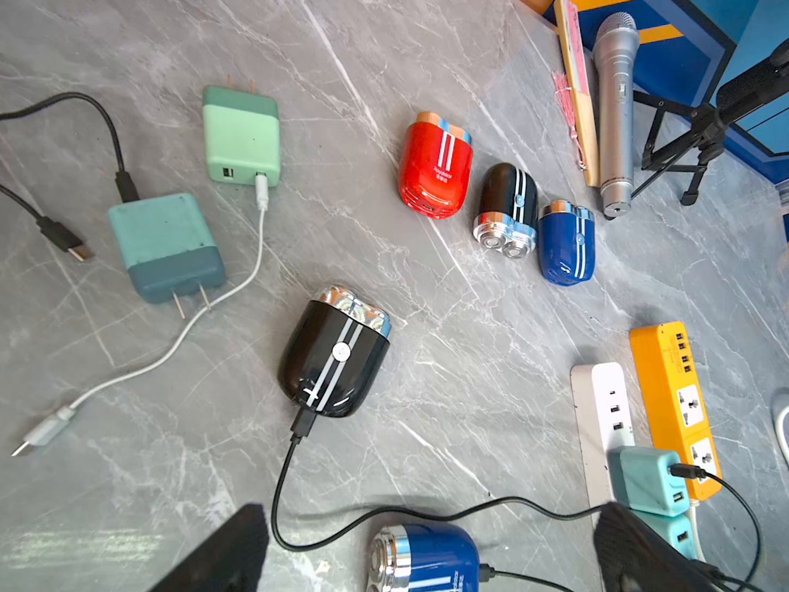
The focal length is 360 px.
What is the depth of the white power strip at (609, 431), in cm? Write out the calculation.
Real span ≈ 4.7 cm
Edge pixels: (578, 436), (632, 428)
Span in pixels = √((632 - 578)² + (436 - 428)²) = 55 px
Depth = focal length × real span / span in pixels = 360 × 4.7 / 55 = 30.8 cm
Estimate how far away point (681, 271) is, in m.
0.450
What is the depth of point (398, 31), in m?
0.315
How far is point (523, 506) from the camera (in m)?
0.287
